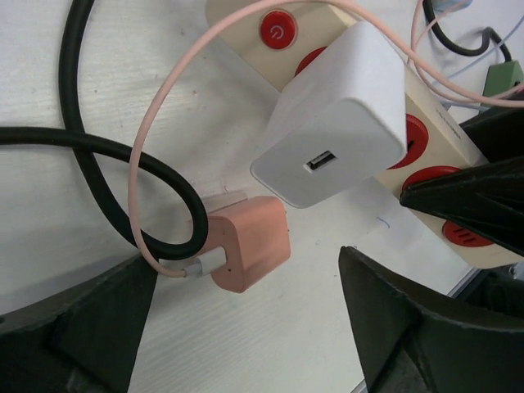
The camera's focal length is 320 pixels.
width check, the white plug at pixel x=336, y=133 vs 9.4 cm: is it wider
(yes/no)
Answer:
No.
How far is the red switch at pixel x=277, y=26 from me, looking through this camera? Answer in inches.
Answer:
It's roughly 5.3 in from the lens.
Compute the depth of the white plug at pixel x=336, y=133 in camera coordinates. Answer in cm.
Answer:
10.1 cm.
